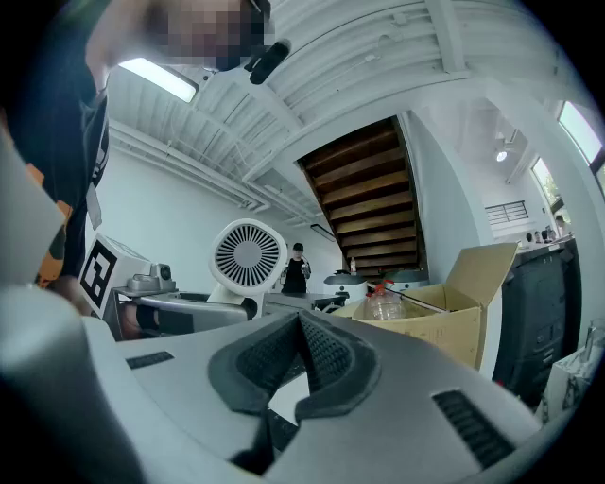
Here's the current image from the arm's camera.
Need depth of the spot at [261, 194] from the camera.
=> 232 cm
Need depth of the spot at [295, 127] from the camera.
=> 125 cm
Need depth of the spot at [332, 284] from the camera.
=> 158 cm
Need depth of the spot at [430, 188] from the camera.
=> 113 cm
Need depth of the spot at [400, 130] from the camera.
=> 108 cm
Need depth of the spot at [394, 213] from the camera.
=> 177 cm
